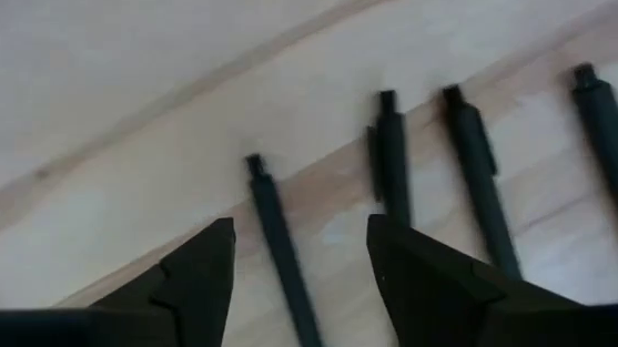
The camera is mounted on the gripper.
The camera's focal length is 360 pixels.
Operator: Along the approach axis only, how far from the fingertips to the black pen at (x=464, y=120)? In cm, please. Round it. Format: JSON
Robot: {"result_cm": 4}
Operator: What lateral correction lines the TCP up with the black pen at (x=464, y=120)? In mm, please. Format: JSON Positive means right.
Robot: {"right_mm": 69}
